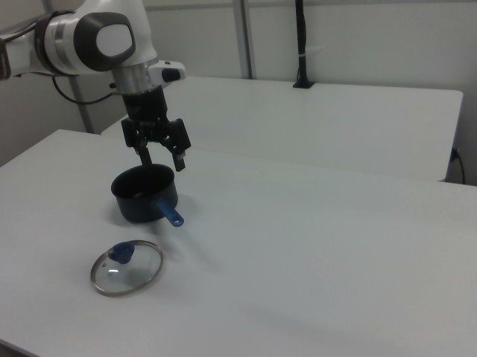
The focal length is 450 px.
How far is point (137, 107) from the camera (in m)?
0.821
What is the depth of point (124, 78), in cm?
79.2
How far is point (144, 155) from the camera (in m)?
0.928
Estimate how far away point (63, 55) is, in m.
0.702
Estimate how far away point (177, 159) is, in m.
0.872
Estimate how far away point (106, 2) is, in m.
0.723
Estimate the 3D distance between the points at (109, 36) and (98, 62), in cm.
4.5
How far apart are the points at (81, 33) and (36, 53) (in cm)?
10.7
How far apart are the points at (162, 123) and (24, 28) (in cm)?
27.4
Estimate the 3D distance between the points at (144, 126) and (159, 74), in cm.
11.7
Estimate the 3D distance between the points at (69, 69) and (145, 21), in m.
0.157
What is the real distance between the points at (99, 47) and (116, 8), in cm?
8.5
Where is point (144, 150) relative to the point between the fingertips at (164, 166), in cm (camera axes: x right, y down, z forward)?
-4.3, -3.4, 0.9
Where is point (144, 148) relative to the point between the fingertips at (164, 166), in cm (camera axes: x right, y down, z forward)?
-4.2, -3.8, 1.1
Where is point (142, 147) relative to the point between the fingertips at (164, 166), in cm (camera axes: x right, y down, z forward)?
-4.5, -4.0, 0.6
